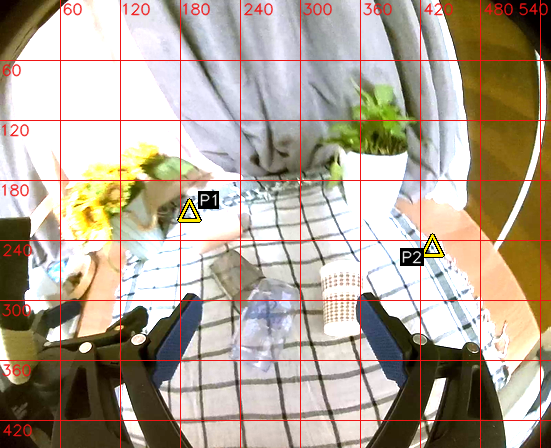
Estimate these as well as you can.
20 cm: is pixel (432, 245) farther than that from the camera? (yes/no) Yes.
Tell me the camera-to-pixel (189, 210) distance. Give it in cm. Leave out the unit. 54.3
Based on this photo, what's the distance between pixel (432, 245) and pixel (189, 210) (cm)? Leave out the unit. 58.7
